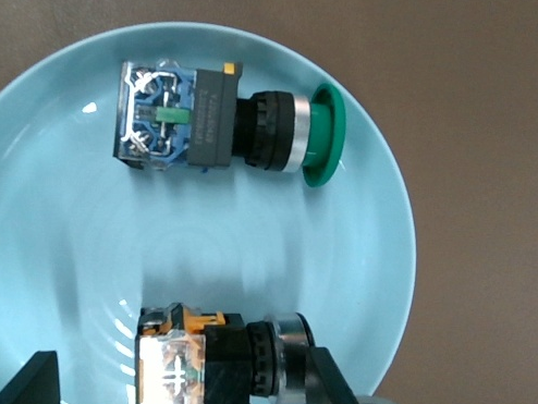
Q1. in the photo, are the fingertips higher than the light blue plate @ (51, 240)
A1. no

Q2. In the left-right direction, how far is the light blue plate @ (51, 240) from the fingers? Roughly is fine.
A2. left 53 mm

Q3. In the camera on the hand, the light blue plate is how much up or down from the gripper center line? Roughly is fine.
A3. up 46 mm

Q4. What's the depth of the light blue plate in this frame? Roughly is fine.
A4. about 165 mm

